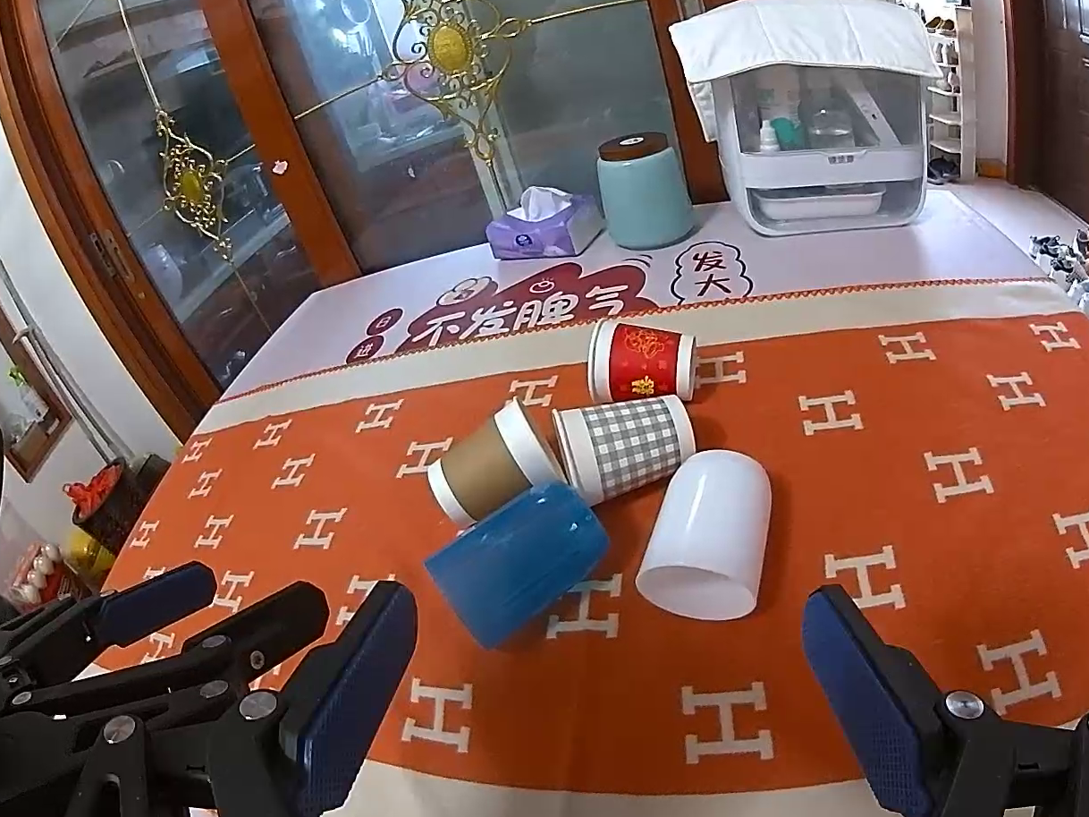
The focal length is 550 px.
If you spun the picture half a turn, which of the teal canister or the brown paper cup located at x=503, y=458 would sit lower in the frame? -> the teal canister
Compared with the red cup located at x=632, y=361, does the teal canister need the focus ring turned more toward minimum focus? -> no
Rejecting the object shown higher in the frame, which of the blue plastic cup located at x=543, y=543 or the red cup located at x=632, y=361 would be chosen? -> the blue plastic cup
